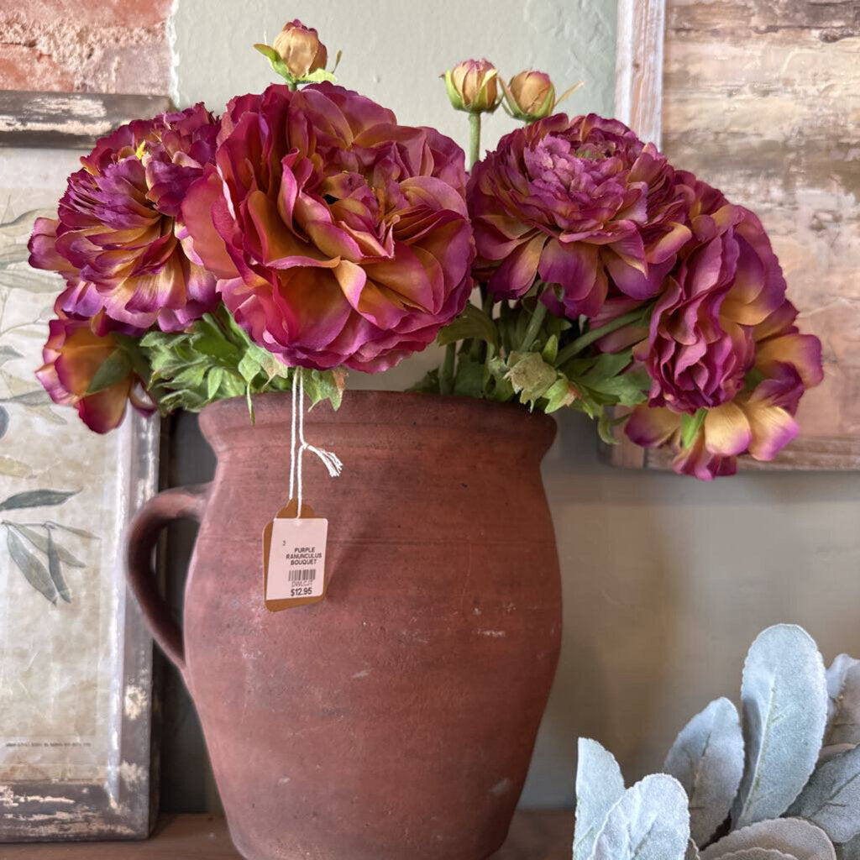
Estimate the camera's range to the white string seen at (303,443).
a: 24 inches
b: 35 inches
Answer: a
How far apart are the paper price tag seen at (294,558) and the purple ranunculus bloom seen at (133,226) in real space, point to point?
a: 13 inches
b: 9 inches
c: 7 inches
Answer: c
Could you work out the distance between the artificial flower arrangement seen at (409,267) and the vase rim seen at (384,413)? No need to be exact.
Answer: 4 inches
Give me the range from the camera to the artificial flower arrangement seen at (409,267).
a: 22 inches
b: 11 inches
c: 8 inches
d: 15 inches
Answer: a
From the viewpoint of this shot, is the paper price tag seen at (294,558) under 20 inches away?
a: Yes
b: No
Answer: b
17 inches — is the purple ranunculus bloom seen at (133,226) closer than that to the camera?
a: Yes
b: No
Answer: b
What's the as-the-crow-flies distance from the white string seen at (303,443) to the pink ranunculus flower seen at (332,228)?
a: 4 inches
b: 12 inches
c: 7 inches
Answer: a
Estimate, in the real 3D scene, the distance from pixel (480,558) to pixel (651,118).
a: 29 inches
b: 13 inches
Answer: b
